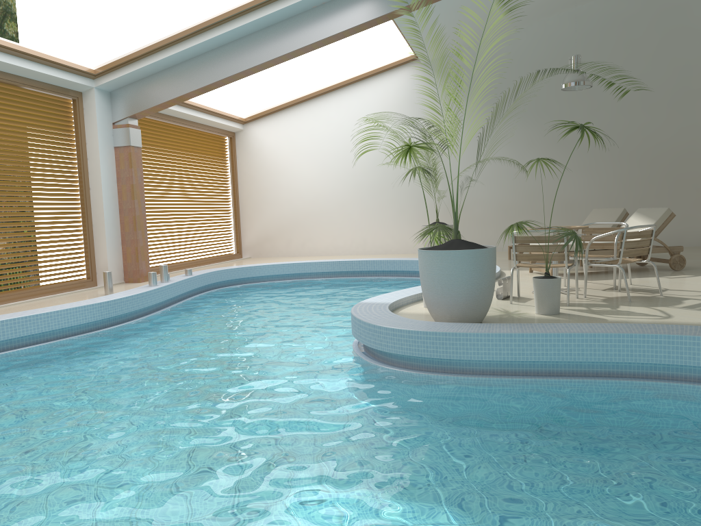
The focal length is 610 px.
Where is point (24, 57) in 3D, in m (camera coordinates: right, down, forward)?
(-4.25, -2.68, 7.91)

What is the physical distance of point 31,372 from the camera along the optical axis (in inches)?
204

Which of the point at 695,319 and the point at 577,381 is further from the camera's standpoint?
the point at 695,319

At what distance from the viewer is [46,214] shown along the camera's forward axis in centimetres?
893

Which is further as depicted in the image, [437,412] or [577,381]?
[577,381]

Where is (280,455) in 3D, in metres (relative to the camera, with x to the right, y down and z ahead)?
(-0.36, 1.00, 3.16)

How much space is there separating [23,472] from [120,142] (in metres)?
7.51

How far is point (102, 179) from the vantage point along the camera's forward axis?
9.42m

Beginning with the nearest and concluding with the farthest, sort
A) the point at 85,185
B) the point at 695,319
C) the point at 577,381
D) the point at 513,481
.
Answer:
the point at 513,481 → the point at 577,381 → the point at 695,319 → the point at 85,185

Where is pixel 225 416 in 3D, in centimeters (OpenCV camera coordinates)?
(-79, 96, 382)

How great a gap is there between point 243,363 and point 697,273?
6.07m

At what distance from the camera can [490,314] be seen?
5.53 meters

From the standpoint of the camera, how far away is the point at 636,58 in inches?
478

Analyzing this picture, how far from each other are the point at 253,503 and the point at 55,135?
8251mm

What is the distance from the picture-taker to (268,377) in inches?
184

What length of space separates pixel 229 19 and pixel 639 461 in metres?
7.81

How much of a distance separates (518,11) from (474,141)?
2715mm

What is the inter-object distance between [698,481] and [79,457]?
9.96ft

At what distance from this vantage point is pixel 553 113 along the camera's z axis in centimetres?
1263

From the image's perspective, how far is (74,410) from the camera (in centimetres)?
407

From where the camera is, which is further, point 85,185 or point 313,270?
point 313,270

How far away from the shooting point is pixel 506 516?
95.6 inches

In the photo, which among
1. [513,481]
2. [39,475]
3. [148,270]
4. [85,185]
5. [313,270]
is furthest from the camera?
[313,270]
